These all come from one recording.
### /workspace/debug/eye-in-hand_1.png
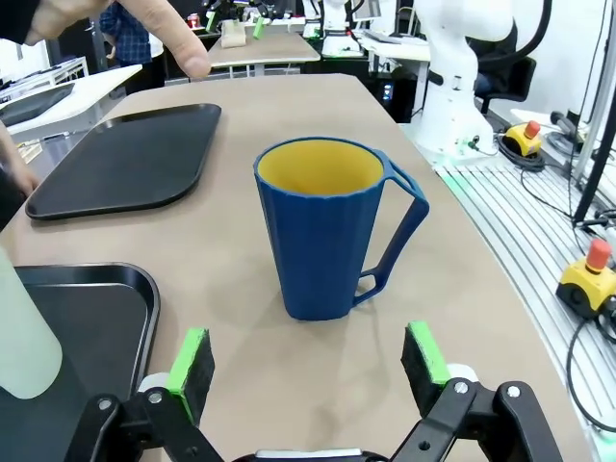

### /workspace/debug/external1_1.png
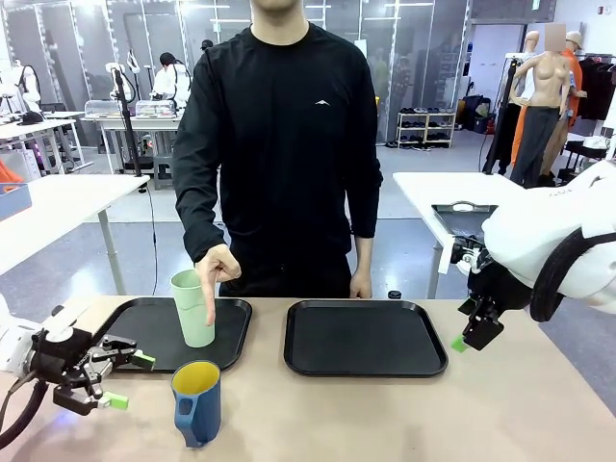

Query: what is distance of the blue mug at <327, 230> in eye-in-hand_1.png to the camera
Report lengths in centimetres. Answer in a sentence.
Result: The camera is 19.5 centimeters from the blue mug at <327, 230> in eye-in-hand_1.png.
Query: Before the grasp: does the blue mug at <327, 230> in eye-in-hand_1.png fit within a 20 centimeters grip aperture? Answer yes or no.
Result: yes
